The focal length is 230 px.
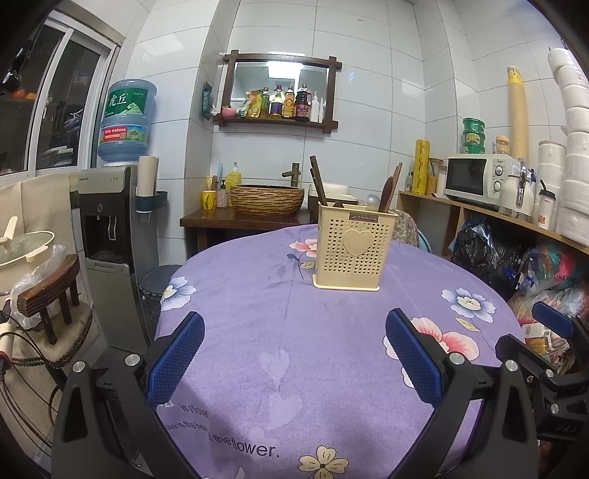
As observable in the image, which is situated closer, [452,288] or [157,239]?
[452,288]

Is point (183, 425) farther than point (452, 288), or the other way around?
point (452, 288)

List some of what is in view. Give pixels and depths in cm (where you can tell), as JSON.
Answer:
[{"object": "water dispenser", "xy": [110, 228]}, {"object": "stool", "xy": [52, 295]}, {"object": "cream perforated utensil holder", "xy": [353, 251], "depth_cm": 39.5}, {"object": "microwave", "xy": [478, 177], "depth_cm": 78.6}, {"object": "basin counter", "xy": [250, 217], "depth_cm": 102.5}]

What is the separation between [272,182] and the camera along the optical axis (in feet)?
4.51

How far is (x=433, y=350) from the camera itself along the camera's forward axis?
6.9 cm

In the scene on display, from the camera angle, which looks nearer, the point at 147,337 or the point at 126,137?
the point at 126,137

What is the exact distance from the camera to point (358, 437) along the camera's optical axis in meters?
0.14

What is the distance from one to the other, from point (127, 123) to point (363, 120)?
1364mm

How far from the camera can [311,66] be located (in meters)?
1.15

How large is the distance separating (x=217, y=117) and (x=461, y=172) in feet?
4.74

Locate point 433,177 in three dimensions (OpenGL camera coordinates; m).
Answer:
(0.862, 0.435, -1.177)

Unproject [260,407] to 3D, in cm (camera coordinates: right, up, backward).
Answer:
(-3.2, -15.0, -17.2)

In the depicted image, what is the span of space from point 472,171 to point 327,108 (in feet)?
3.06

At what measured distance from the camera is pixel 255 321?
1.001 ft

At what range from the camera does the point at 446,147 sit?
1105 millimetres

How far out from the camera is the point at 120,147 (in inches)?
26.49

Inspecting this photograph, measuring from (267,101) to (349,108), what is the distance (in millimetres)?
540

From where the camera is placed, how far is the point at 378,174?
1406 mm
